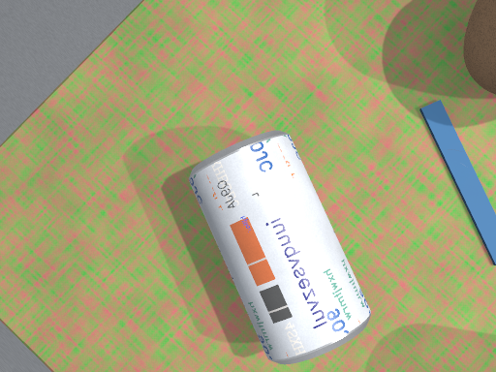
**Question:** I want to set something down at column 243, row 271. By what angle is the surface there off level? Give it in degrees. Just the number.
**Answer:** 49

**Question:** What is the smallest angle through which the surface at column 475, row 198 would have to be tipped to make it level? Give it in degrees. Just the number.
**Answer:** 0

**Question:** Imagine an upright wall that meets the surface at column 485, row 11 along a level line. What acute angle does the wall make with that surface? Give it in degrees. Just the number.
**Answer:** 4

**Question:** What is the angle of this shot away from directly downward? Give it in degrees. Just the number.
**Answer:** 5

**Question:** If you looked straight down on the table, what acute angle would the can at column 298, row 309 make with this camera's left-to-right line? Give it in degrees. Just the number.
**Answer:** 66

